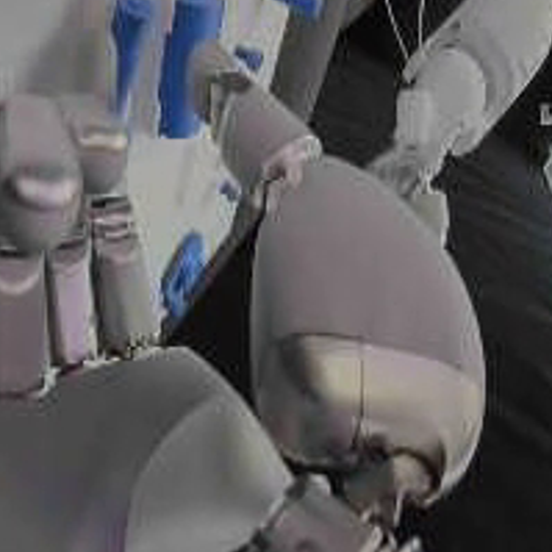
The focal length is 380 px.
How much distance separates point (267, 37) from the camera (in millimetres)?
307

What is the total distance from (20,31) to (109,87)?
5.7cm

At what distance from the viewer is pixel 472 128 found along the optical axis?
1.341 ft

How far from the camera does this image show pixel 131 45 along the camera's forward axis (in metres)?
0.120

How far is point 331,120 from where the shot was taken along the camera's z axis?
1.860 metres

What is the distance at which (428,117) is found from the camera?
0.393 meters

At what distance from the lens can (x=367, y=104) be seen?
2127 mm

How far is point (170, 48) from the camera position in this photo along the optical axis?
0.147m

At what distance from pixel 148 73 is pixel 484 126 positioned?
0.405 m

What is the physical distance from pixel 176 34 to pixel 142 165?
8.3 cm

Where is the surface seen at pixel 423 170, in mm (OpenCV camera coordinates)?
(175, -88, 424)

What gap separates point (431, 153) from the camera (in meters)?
0.409

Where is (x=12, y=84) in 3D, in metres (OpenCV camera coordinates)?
(-0.091, -0.050, 0.098)

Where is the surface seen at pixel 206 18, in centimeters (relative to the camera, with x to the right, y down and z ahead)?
(-2.7, -8.9, 14.1)

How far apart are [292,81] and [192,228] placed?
239mm

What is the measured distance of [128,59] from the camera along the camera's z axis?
0.124 metres
